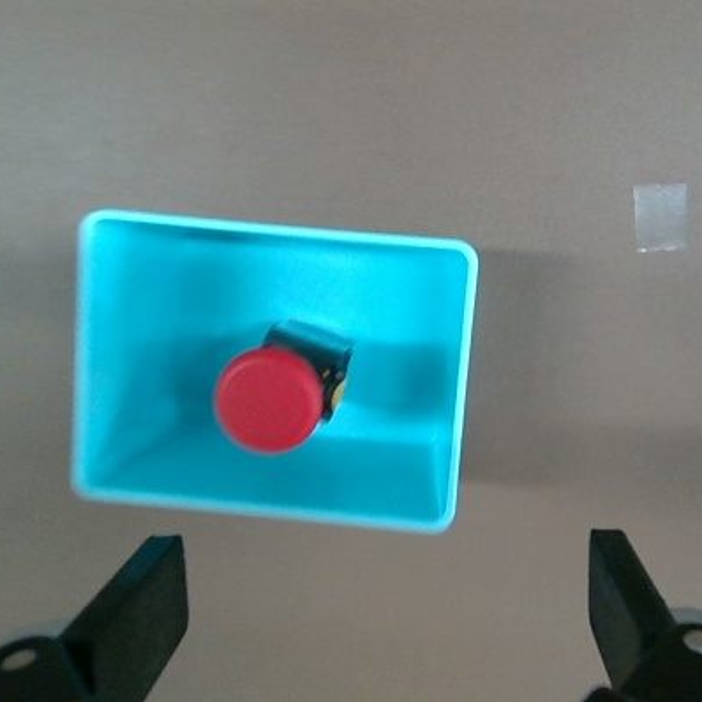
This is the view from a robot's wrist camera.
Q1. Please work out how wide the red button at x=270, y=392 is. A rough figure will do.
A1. 39 mm

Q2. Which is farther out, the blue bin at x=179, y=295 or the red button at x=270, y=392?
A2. The blue bin

